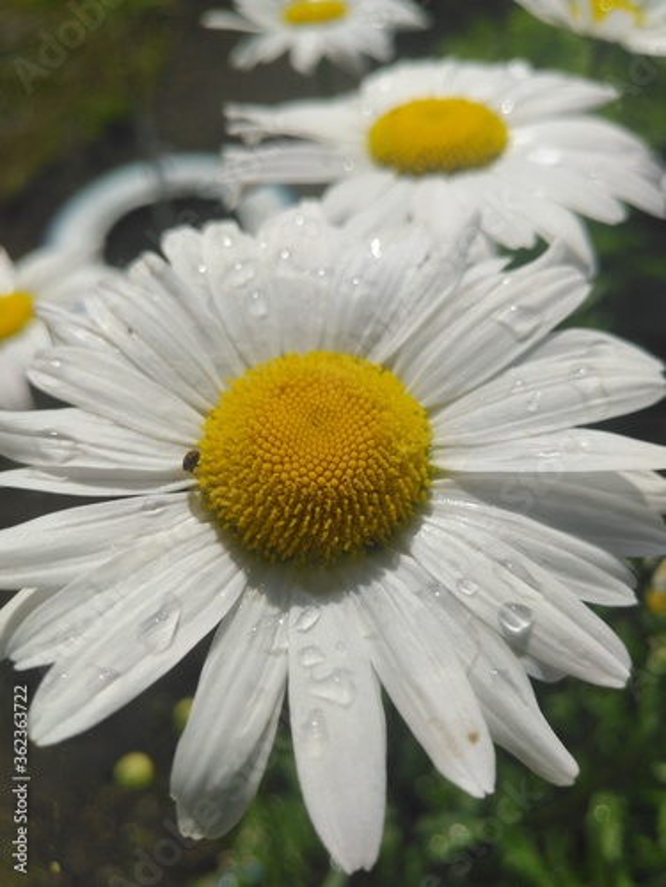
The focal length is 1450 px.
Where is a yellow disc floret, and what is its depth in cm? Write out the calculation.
Pixel: (315, 456)
Edge pixels: (198, 481), (428, 433)
Size in the image = √((428 - 198)² + (481 - 433)²) = 235 px
True size ≈ 2.6 cm
Depth = focal length × true size / size in the image = 1450 × 2.6 / 235 = 16.0 cm
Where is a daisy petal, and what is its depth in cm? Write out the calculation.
Pixel: (336, 730)
Edge pixels: (318, 591), (357, 868)
Size in the image = √((357 - 318)² + (868 - 591)²) = 280 px
True size ≈ 2.8 cm
Depth = focal length × true size / size in the image = 1450 × 2.8 / 280 = 14.5 cm
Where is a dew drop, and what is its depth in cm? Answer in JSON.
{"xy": [160, 627], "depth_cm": 15.3}
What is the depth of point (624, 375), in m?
0.166
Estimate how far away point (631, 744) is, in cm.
20.9
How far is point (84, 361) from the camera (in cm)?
17.0
